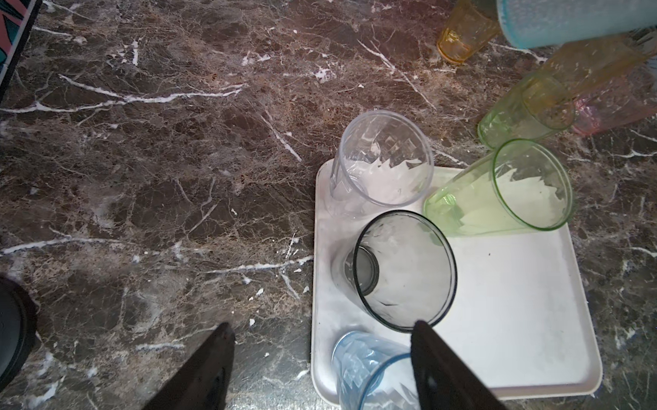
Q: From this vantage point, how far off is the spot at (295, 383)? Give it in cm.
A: 29.6 cm
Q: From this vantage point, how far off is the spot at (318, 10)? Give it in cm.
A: 42.0 cm
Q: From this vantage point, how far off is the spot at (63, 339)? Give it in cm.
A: 26.2 cm
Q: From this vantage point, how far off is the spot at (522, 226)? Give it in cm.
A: 23.1 cm
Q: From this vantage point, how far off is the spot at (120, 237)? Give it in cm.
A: 29.1 cm
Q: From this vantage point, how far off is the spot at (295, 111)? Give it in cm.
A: 37.0 cm
